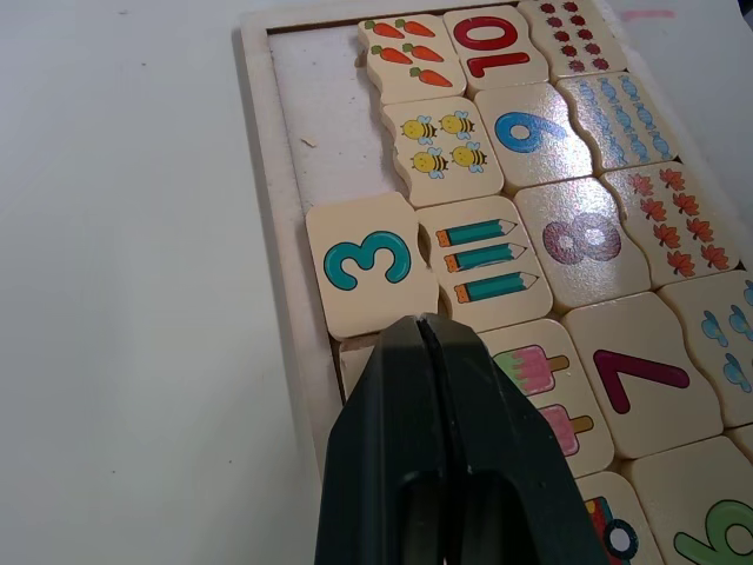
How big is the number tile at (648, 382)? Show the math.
Actual size ~ 3.5 cm
Edge pixels: (614, 300), (675, 445)
Apparent size = sqrt((675 - 614)**2 + (445 - 300)**2) = 157 px
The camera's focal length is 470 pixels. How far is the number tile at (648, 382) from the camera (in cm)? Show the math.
Distance from the camera = focal length * actual size / apparent size = 470 * 3.5 / 157 = 10.5 cm
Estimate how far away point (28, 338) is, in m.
0.110
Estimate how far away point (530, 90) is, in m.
0.143
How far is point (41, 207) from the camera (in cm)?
12.5
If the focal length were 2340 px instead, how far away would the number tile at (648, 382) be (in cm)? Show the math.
Distance from the camera = focal length * actual size / apparent size = 2340 * 3.5 / 157 = 52.2 cm
